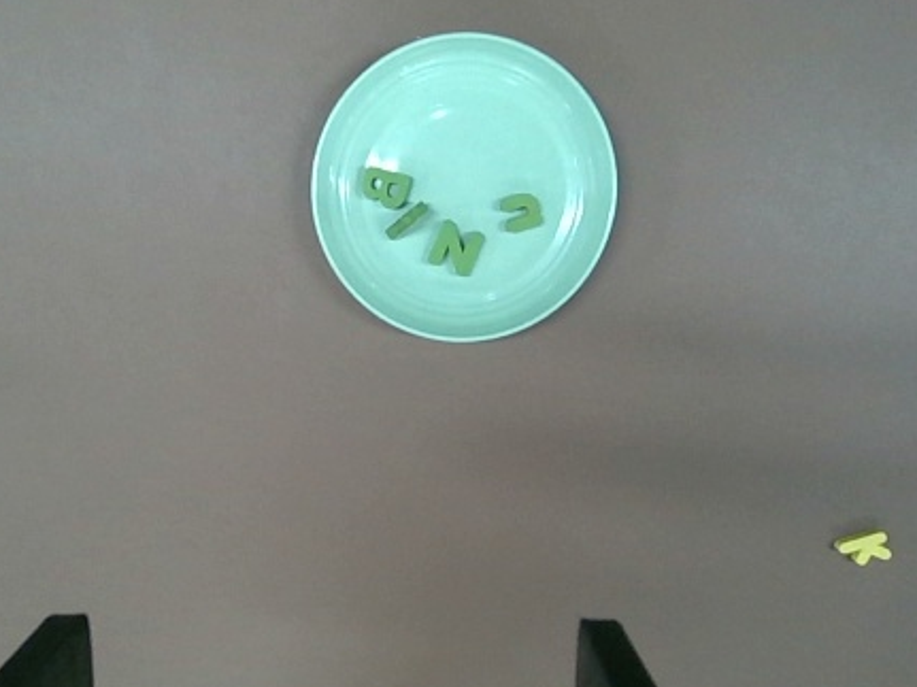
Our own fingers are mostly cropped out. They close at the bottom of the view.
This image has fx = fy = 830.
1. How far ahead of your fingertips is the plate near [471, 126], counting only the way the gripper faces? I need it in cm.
40.4 centimeters from the fingertips.
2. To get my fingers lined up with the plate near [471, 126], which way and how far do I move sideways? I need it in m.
It comes to 0.067 meters right.
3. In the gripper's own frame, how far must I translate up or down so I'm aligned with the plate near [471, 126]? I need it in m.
Move the gripper 0.179 meters up.
